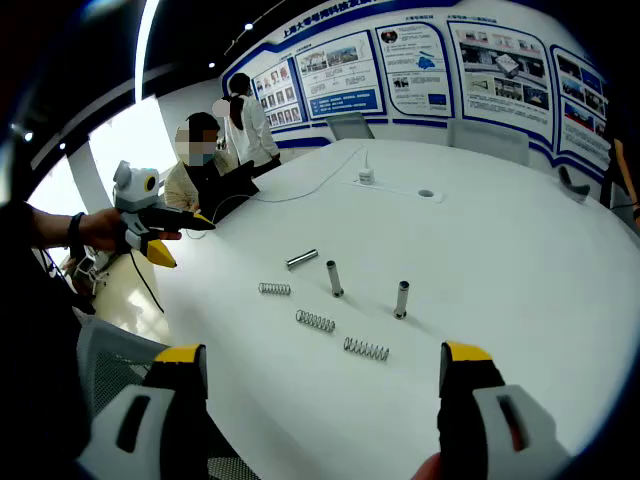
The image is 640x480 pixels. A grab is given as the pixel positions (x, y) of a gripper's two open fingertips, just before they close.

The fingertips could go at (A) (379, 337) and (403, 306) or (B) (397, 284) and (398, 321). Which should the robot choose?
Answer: B

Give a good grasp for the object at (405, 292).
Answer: [[393, 286], [411, 319]]

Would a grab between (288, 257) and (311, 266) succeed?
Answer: Yes

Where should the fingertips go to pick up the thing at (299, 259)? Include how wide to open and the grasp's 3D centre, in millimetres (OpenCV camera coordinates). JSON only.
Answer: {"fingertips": [[296, 252], [309, 268]], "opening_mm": 54, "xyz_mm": [-37, 22, 359]}

